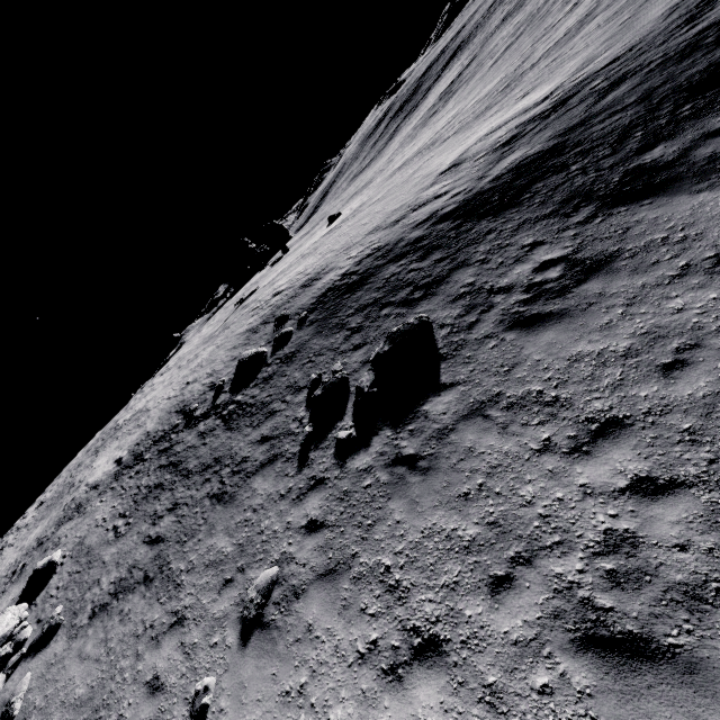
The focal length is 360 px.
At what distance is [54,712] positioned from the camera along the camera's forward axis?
26.2 feet

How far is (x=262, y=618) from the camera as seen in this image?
682 cm

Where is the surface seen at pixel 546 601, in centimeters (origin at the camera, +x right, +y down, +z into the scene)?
(236, 306, 456)

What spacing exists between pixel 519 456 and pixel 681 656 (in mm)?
2882

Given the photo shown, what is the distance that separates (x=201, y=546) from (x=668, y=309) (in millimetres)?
11401

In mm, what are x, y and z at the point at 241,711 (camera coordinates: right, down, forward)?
(-1914, 5669, 5805)

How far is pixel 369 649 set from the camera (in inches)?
212

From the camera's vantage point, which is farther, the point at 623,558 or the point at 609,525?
the point at 609,525

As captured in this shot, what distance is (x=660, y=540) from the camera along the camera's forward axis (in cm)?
430

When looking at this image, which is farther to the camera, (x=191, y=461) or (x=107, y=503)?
(x=107, y=503)

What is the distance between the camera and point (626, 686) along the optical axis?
369 cm

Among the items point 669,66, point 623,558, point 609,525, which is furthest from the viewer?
point 669,66

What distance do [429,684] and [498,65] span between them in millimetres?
41299

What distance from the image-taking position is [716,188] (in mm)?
7219

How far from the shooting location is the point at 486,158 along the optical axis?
1602 cm

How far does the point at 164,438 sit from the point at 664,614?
688 inches

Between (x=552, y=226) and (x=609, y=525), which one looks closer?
(x=609, y=525)

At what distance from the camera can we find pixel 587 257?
816 cm

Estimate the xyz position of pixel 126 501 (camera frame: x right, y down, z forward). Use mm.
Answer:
(-8901, 5383, 13727)

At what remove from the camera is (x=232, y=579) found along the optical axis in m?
7.93

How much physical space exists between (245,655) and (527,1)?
6153 centimetres

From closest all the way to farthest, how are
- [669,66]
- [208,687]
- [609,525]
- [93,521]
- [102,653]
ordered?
[609,525], [208,687], [102,653], [669,66], [93,521]

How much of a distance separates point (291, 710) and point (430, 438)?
487cm
